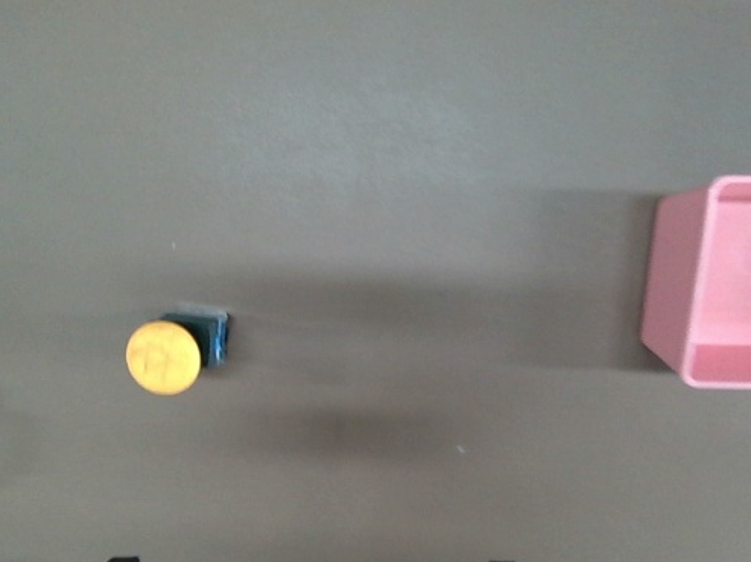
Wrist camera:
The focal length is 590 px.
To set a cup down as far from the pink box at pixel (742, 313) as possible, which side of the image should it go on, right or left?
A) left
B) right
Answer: A
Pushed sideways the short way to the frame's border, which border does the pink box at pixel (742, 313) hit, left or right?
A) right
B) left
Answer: A
